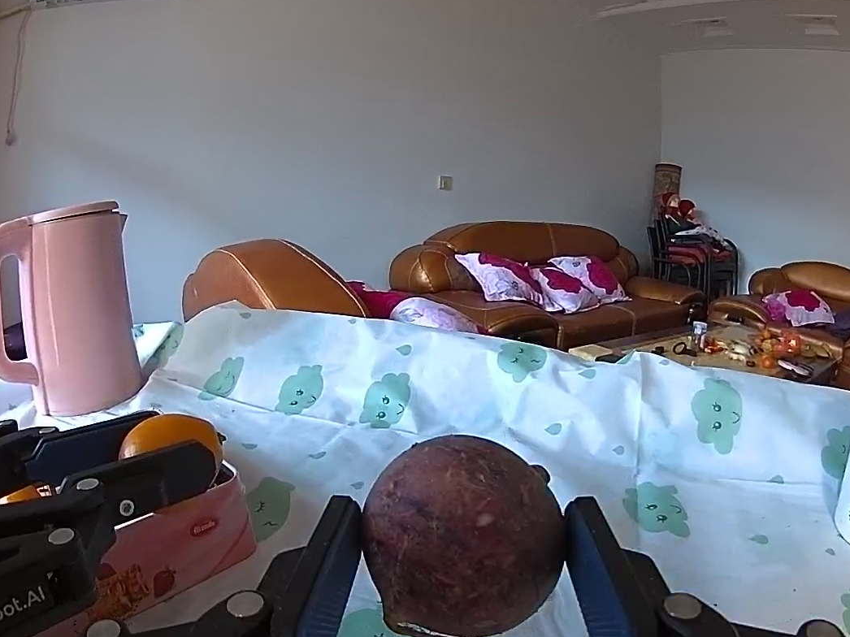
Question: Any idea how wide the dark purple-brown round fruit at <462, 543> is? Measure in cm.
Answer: 4.5 cm

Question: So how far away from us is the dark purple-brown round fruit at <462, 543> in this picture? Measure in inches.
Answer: 3.8 in

